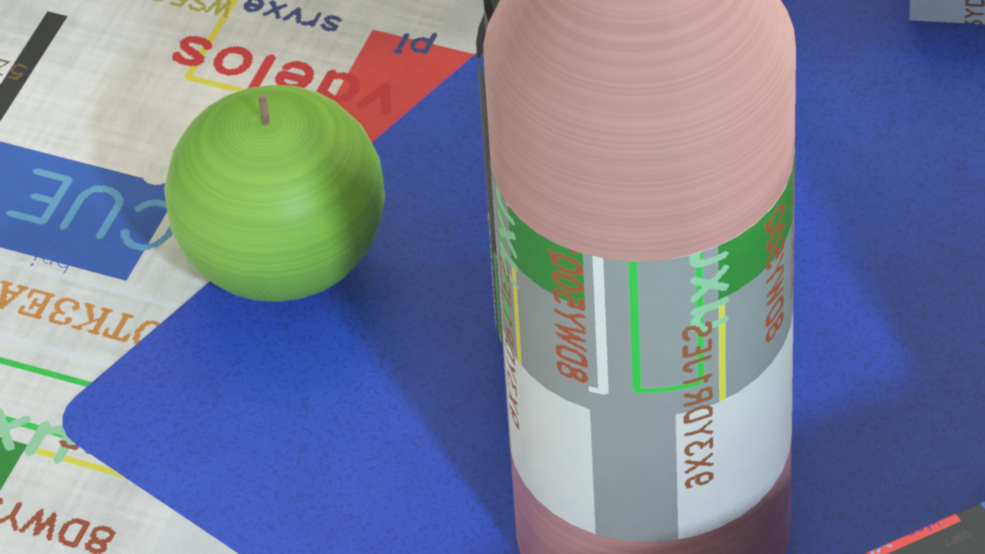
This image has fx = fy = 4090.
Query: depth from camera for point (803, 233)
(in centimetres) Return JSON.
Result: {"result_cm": 120.2}
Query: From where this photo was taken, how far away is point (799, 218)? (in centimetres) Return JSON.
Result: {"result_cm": 120.6}
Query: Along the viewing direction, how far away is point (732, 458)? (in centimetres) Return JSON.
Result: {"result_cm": 106.1}
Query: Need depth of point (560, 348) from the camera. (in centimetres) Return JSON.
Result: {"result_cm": 103.0}
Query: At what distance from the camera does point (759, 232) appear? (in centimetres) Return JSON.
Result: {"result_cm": 100.6}
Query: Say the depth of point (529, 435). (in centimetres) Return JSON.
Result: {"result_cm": 107.1}
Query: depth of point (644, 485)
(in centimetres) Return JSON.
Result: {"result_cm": 106.0}
